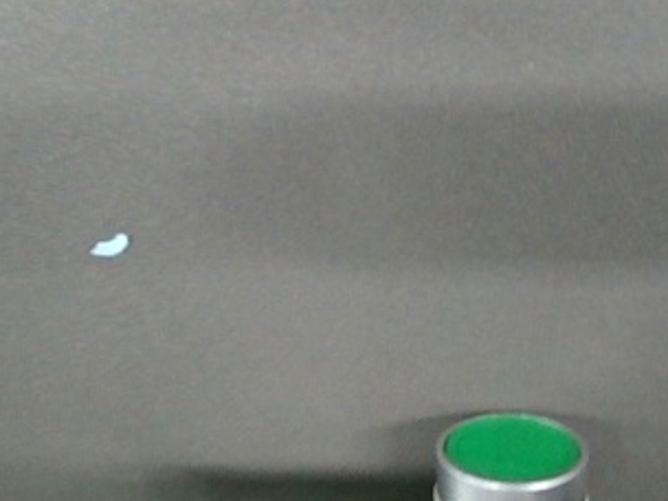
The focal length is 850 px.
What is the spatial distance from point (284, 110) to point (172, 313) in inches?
1.74

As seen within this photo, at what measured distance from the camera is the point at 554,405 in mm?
162

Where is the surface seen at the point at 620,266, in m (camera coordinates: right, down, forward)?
(0.053, 0.003, 0.152)

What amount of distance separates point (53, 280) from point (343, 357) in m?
0.056

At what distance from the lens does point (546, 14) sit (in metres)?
0.140

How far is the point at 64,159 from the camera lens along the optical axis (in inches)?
6.16

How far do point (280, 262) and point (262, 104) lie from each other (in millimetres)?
29

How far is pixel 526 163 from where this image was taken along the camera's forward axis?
148 mm

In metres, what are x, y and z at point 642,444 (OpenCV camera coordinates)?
(0.061, 0.039, 0.163)

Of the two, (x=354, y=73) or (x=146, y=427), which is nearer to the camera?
(x=354, y=73)

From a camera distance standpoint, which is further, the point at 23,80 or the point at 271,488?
the point at 271,488

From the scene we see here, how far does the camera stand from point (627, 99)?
143 mm

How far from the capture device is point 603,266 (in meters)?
0.153

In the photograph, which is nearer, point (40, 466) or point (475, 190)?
point (475, 190)

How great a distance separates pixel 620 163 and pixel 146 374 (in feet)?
0.320

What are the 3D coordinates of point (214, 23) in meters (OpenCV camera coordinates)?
(-0.020, -0.039, 0.146)

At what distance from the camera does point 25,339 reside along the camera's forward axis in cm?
16.8

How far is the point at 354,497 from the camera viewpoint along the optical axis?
17.3 centimetres

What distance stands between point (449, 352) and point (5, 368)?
8.5 centimetres

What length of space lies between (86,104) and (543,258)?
8.6cm

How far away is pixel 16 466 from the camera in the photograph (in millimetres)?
177
